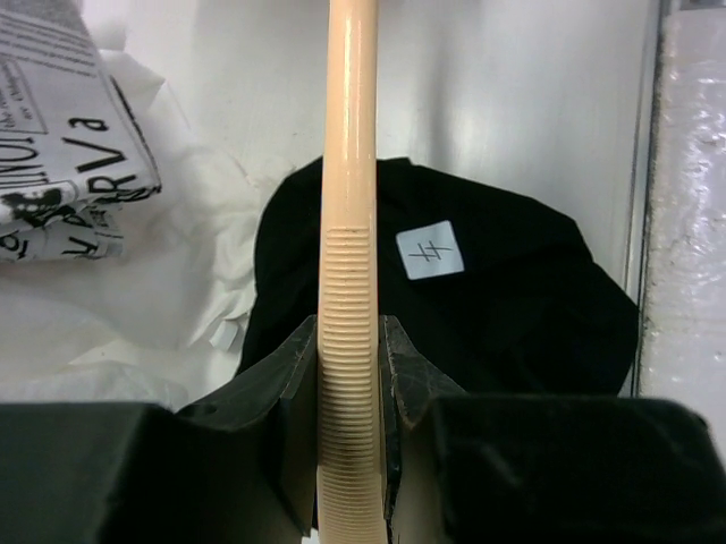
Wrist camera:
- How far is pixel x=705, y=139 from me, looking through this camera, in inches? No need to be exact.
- 15 in
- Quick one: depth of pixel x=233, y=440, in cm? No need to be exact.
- 5 cm
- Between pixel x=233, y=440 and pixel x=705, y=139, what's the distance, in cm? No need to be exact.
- 46 cm
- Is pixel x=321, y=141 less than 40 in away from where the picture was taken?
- Yes
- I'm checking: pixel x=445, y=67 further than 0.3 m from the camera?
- Yes
